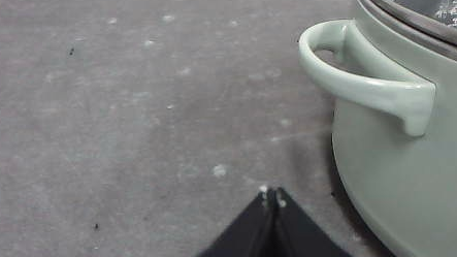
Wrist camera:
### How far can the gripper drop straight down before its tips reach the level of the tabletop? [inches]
approximately 4.7 in

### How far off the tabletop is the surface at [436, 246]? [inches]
approximately 1.8 in

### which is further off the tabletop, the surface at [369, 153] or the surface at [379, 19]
the surface at [379, 19]

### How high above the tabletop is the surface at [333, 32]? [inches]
approximately 4.7 in

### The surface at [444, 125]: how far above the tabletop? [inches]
approximately 4.2 in

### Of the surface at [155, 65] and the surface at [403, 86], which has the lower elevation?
the surface at [155, 65]

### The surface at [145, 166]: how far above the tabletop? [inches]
approximately 0.0 in

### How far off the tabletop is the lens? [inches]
approximately 8.4 in

